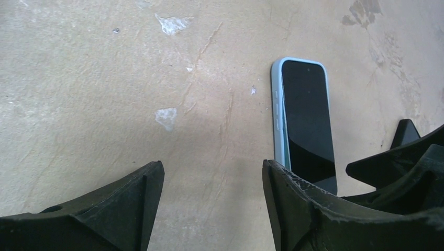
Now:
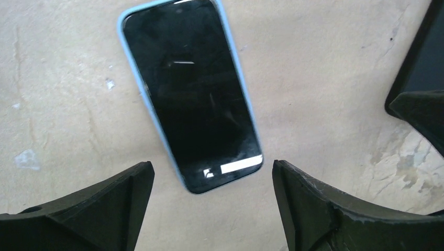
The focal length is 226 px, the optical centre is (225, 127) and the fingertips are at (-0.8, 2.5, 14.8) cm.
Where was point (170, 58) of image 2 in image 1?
[300, 96]
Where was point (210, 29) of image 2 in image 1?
[320, 89]
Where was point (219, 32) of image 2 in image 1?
[324, 93]
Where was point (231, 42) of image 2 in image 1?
[328, 103]
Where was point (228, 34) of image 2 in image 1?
[328, 97]
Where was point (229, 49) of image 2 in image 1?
[328, 107]
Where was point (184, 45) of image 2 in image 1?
[308, 91]
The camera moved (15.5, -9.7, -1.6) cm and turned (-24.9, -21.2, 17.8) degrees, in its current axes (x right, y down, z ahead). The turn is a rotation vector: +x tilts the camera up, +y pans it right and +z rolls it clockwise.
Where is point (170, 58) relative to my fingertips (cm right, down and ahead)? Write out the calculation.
In image 1: (300, 96)
Lens distortion: small
Corrected for the turn = (300, 96) rotated by (24.9, 21.2, -17.8) degrees = (405, -95)
Parallax in x = 405 - 170 = 235 px
Pixels from centre = 405 - 225 = 180 px
Depth = (focal length * move right - pixels from centre * move ahead) / parallax = (226 * 15.5 - 180 * (-1.6)) / 235 = (3503 - (-288)) / 235 = 3791 / 235 = 16.1 cm
Right of the camera = (x - centre x) * depth / focal length = (170 - 225) * 16.1 / 226 = -3.9 cm
Down from the camera = (y - centre y) * depth / focal length = (58 - 127) * 16.1 / 226 = -4.9 cm
Offset = (right, down, depth) - fingertips = (-3.9, -4.9, 16.1) - (-0.8, 2.5, 14.8) = (-3.1, -7.4, 1.3) cm
Between the fingers? no
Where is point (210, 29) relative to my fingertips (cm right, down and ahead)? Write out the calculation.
In image 1: (320, 89)
Lens distortion: small
Corrected for the turn = (320, 89) rotated by (24.9, 21.2, -17.8) degrees = (443, -129)
Parallax in x = 443 - 210 = 233 px
Pixels from centre = 443 - 225 = 218 px
Depth = (focal length * move right - pixels from centre * move ahead) / parallax = (226 * 15.5 - 218 * (-1.6)) / 233 = (3503 - (-348.8)) / 233 = 3851.8 / 233 = 16.5 cm
Right of the camera = (x - centre x) * depth / focal length = (210 - 225) * 16.5 / 226 = -1.1 cm
Down from the camera = (y - centre y) * depth / focal length = (29 - 127) * 16.5 / 226 = -7.2 cm
Offset = (right, down, depth) - fingertips = (-1.1, -7.2, 16.5) - (-0.8, 2.5, 14.8) = (-0.3, -9.7, 1.7) cm
Between the fingers? no
